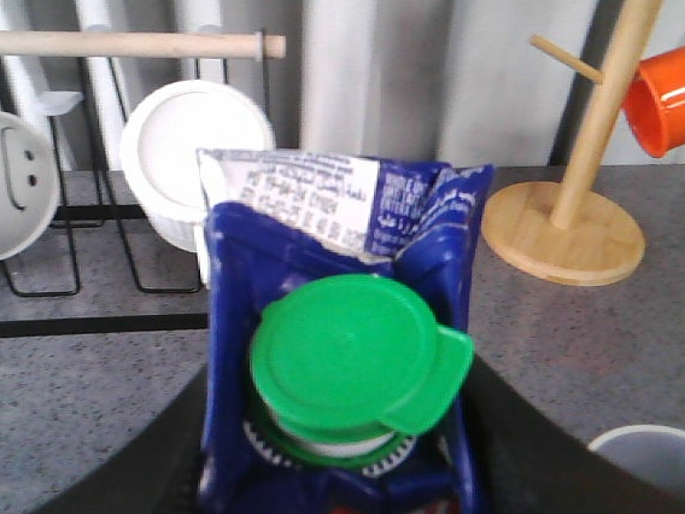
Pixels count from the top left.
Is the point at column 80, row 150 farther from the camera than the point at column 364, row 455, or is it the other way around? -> the point at column 80, row 150
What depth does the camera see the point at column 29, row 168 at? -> 33.7 cm
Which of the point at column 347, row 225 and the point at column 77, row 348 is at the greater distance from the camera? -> the point at column 77, row 348
